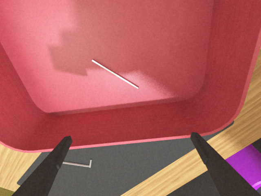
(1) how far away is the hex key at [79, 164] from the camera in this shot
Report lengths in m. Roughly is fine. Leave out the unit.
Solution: 0.31
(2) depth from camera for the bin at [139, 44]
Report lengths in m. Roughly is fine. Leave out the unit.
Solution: 0.19
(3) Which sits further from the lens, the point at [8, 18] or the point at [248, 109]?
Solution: point at [248, 109]
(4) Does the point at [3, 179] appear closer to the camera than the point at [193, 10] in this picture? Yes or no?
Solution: No.
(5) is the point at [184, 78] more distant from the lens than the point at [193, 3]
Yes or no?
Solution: Yes.
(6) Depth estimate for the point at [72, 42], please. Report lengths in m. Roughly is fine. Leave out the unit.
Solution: 0.19
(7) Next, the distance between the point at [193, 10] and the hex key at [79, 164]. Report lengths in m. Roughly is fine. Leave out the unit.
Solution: 0.36
